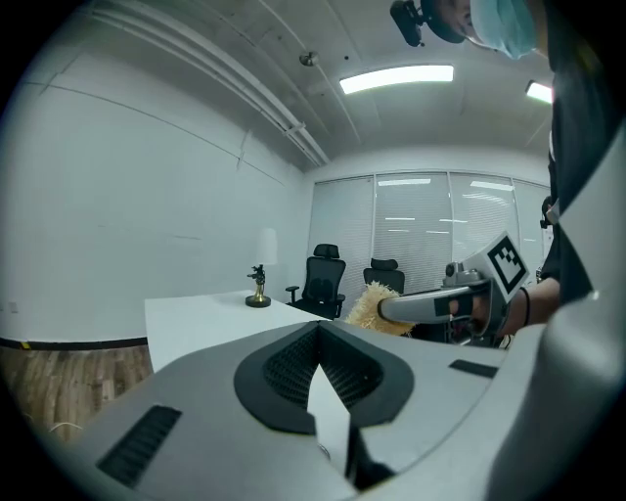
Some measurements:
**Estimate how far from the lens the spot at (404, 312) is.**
13.7 cm

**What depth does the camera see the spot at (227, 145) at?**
145.4 cm

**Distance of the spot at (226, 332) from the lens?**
40.7 cm

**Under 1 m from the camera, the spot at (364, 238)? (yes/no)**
no

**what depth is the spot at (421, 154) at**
179.0 cm

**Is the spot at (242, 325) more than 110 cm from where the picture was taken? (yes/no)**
no

